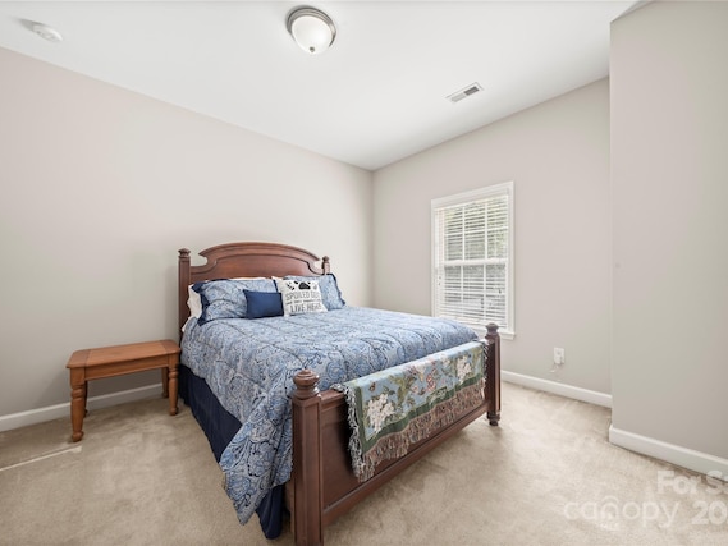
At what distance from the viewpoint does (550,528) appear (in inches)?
50.4

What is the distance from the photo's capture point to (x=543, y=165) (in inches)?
109

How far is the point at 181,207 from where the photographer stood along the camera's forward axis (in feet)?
9.89

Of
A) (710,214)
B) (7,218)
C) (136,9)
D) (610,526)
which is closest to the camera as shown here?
(610,526)

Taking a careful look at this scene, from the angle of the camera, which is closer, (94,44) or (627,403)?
(627,403)

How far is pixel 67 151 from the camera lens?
8.25ft

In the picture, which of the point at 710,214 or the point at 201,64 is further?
the point at 201,64

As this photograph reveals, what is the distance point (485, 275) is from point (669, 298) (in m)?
1.61

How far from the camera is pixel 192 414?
249 cm

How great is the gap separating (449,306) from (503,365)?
85 centimetres

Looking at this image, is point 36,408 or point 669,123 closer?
point 669,123

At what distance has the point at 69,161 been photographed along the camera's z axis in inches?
99.3

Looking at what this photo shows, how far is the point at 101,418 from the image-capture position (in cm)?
243

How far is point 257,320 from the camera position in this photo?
2.53 metres

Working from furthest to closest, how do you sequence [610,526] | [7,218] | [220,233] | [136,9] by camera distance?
[220,233]
[7,218]
[136,9]
[610,526]

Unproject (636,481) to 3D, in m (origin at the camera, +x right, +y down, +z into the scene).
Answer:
(1.41, 1.08, 1.55)

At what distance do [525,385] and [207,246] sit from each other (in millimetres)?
3347

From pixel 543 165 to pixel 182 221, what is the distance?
335 centimetres

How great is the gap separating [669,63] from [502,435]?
2.46 metres

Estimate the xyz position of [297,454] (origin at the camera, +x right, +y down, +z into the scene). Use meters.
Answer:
(-0.24, 0.68, 1.19)

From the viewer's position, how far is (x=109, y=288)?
2.67m

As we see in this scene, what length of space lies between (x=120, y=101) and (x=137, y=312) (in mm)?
1765

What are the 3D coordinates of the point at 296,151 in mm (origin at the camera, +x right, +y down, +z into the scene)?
(-795, -1448, 3801)
